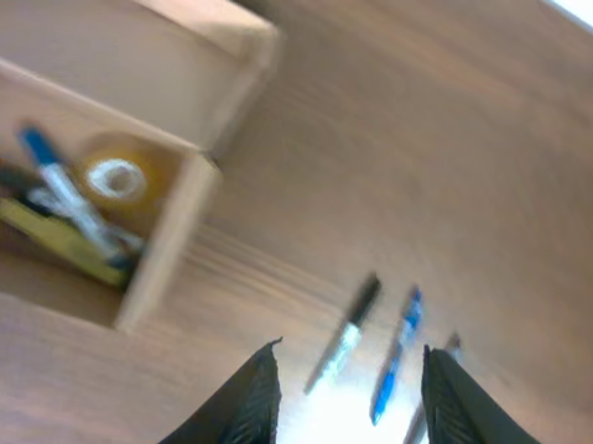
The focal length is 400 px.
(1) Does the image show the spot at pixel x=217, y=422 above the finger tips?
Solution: No.
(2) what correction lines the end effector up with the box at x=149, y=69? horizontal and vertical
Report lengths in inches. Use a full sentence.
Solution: Relative to where the gripper currently aims, the box at x=149, y=69 lies 6.1 in left and 2.0 in up.
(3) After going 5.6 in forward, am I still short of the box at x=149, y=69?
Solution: Yes.
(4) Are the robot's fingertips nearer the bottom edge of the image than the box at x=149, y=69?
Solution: Yes.
